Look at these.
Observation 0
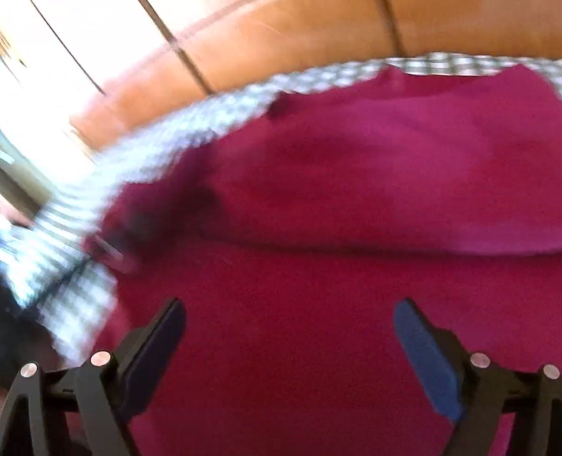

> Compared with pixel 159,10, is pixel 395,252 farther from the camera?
no
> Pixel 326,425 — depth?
It's roughly 118 millimetres from the lens.
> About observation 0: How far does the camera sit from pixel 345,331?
Maybe 146 millimetres.
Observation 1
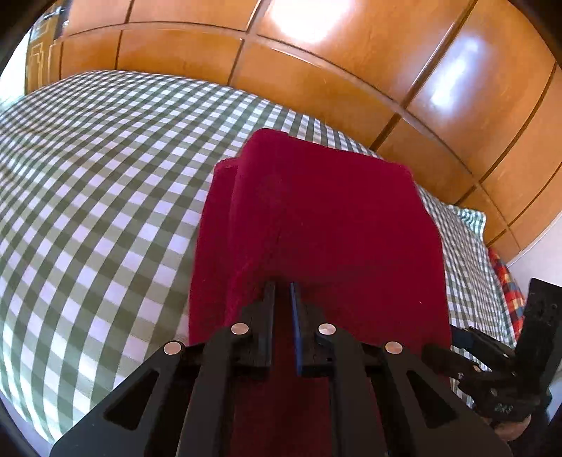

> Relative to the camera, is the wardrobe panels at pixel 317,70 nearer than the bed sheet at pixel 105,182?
no
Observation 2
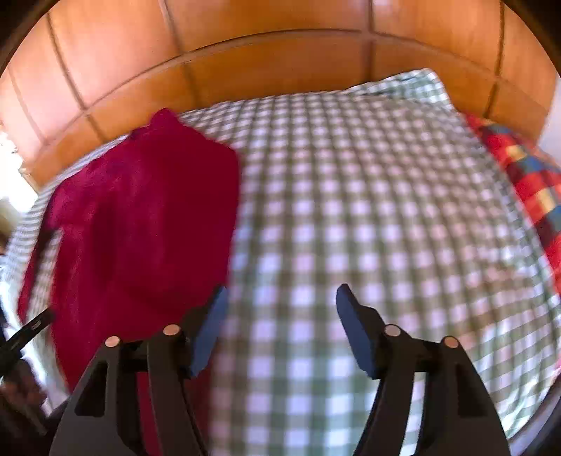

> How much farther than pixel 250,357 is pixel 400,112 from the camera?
142 millimetres, approximately.
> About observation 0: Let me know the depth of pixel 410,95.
I'd say 215 millimetres.
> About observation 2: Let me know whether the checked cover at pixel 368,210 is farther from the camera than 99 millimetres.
yes
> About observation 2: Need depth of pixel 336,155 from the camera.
Somewhere near 245 millimetres.
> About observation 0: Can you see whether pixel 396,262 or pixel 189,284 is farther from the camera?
Pixel 189,284 is farther.
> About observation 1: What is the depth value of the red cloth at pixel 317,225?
It's about 161 millimetres away.
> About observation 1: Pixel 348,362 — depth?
60 millimetres.
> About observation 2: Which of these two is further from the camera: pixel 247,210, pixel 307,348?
Pixel 247,210 is further away.
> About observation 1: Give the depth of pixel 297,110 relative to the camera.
Around 460 millimetres.
